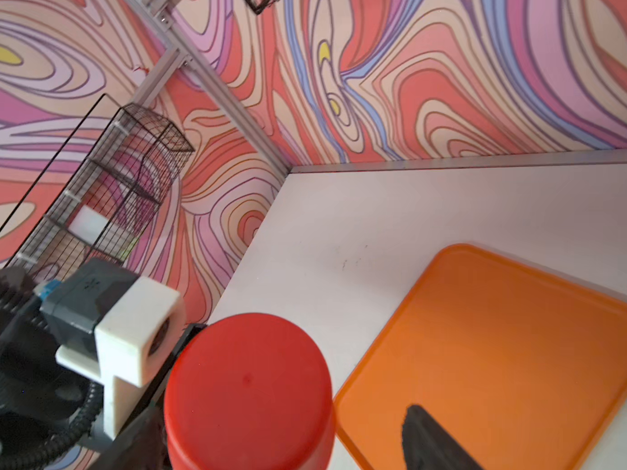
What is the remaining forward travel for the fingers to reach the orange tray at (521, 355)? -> Roughly 198 millimeters.
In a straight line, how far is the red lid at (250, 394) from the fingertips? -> Roughly 18 millimeters.
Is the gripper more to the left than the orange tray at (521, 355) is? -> Yep.
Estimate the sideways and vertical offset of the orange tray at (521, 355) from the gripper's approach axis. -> Right 266 millimeters; down 165 millimeters.
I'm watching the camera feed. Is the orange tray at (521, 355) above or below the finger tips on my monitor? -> Above.
